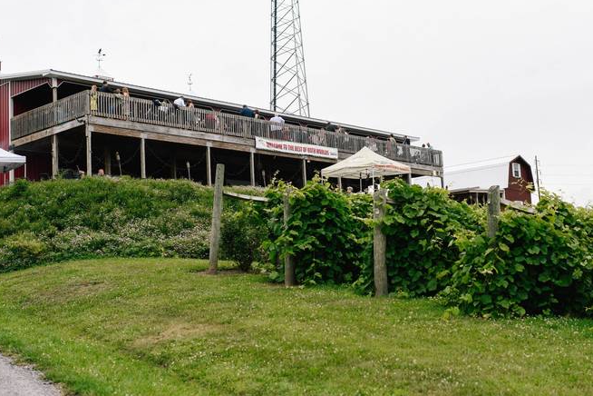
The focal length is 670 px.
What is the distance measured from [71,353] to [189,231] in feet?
37.5

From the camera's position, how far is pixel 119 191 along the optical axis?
21100mm

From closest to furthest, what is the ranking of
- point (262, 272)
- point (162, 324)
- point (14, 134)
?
1. point (162, 324)
2. point (262, 272)
3. point (14, 134)

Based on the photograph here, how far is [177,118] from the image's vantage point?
26.1 meters

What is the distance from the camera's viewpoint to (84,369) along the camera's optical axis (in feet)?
23.2

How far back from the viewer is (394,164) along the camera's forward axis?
22672 millimetres

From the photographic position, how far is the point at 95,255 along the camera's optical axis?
1717cm

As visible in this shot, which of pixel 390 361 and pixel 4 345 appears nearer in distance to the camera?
pixel 390 361

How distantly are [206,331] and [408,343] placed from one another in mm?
2551

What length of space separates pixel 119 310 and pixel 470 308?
5.08 meters

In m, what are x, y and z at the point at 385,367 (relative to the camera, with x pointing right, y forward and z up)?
(0.82, 6.19, -1.55)

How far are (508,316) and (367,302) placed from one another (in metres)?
2.00

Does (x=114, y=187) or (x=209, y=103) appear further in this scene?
(x=209, y=103)

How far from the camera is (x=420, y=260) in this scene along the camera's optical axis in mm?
10247

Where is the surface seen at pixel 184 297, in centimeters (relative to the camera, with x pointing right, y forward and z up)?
(-168, 1041, -150)

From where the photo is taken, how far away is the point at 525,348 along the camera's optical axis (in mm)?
6674

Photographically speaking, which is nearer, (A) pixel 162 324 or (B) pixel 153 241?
(A) pixel 162 324

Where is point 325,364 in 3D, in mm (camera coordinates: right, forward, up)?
(275, 6432, -1574)

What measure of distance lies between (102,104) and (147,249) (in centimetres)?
838

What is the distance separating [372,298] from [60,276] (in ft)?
23.2

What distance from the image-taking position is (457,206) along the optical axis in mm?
10986

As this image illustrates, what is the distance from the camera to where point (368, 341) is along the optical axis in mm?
7113

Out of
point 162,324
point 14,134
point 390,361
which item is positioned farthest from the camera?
point 14,134
